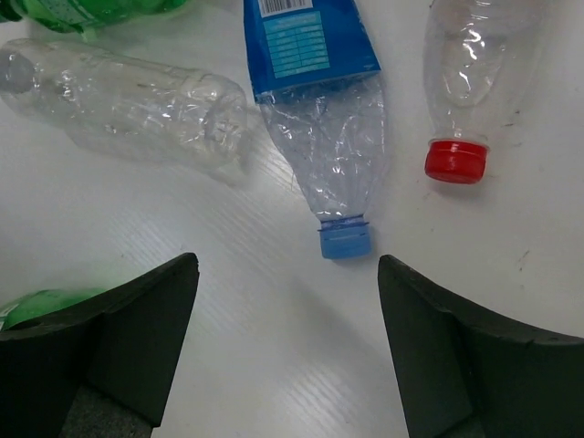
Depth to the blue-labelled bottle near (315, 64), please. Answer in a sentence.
It's 21.4 centimeters away.
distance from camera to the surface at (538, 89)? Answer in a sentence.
The camera is 22.3 centimeters from the surface at (538, 89).
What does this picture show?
Several plastic bottles lie on a pale surface, with two dark gripper fingers in the foreground.
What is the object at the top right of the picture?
A clear plastic bottle with a red cap
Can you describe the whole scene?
Clear and green plastic bottles are scattered on a pale, smooth surface. One crumpled bottle in the upper middle has a blue label and a blue cap, and another has a red cap. Two black gripper fingers reach in from the bottom corners.
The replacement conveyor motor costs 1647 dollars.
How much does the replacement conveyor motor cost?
1647 dollars
